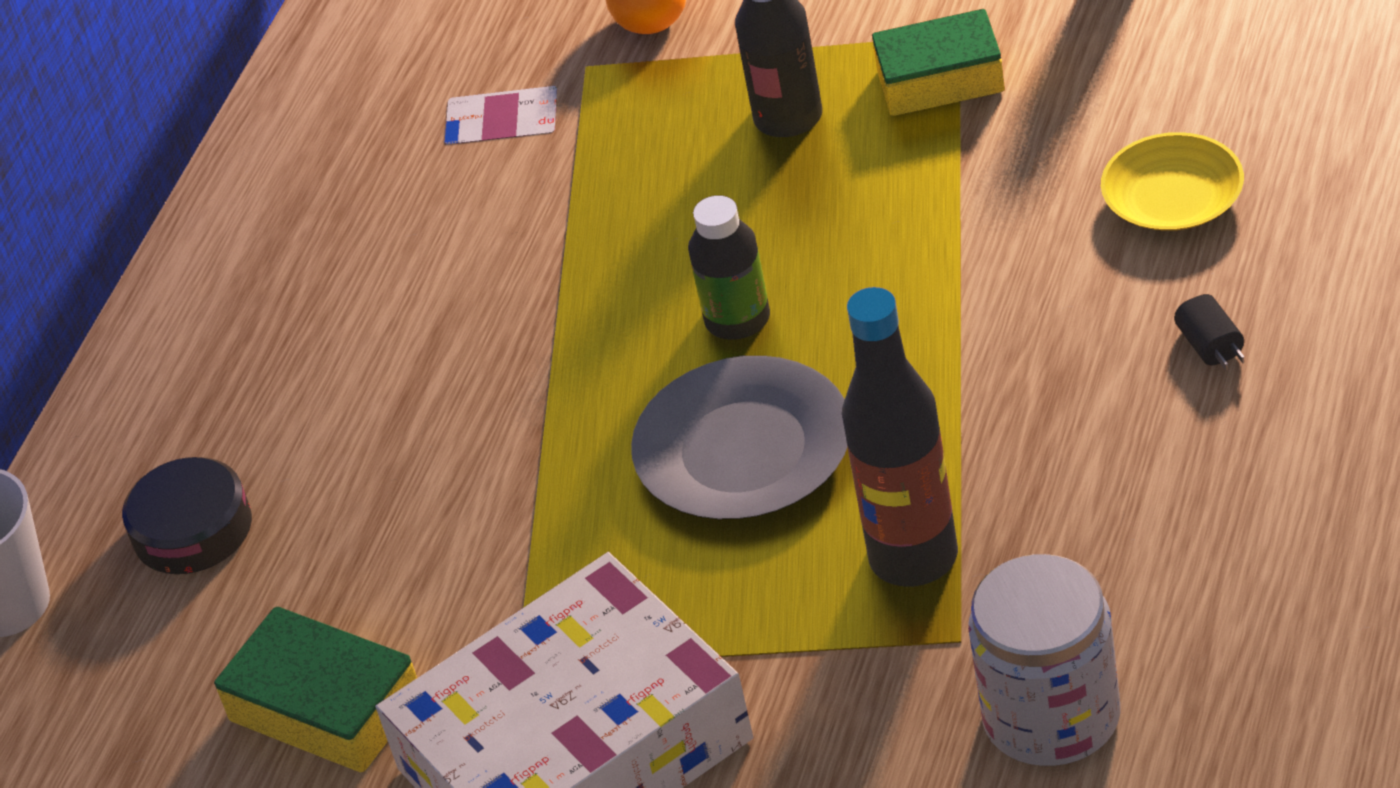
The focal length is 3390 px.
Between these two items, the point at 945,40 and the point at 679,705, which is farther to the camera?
the point at 945,40

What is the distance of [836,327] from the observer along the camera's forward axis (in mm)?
2402

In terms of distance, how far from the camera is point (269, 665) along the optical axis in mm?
2211

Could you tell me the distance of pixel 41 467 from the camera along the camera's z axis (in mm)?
2431

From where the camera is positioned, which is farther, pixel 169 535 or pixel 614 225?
pixel 614 225

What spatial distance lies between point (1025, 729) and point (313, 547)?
0.540 m

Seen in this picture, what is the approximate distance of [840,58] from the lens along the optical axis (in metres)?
2.605

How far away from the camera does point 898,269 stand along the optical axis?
2.433 metres

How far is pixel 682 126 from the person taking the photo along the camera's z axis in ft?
8.459

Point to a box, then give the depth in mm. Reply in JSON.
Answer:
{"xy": [572, 697], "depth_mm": 2116}

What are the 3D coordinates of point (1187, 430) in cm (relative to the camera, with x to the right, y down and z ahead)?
(32.8, 2.5, 228.4)

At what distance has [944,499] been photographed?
218.8 cm

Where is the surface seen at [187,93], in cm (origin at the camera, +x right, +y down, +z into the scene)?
(-43.9, -25.7, 290.6)

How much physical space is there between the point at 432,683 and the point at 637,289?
0.429 m

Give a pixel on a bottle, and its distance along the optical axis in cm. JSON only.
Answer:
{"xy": [727, 271], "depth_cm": 236.2}

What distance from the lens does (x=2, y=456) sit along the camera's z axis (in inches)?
105.67

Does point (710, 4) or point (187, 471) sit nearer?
point (187, 471)

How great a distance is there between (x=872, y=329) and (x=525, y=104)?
2.063 feet

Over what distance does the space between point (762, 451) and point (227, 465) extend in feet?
1.223
